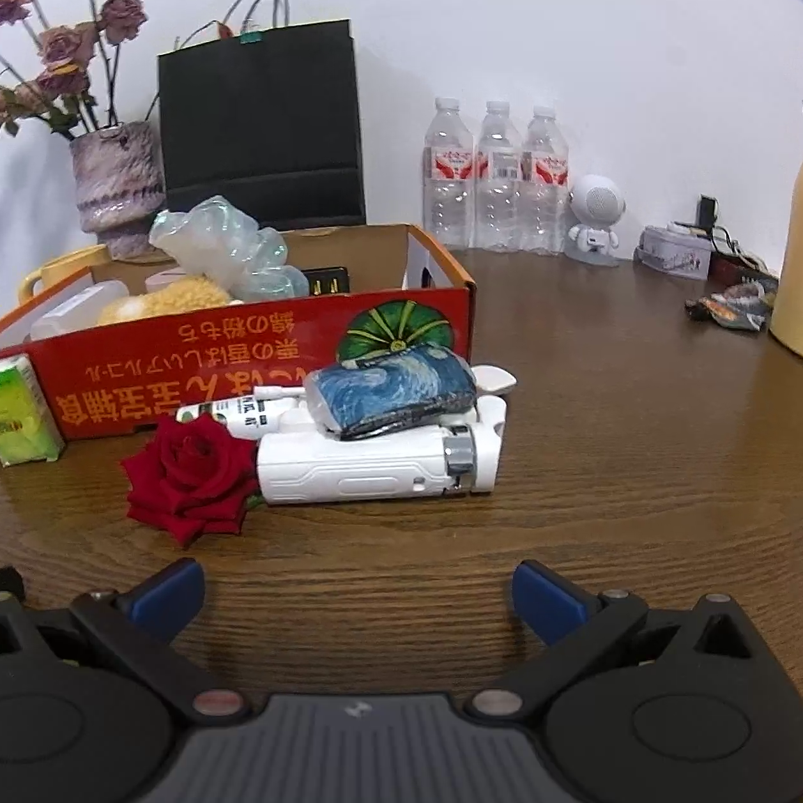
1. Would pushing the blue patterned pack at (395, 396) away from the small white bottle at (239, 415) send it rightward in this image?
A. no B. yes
B
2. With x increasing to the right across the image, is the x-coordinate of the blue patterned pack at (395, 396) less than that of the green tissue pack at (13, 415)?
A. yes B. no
B
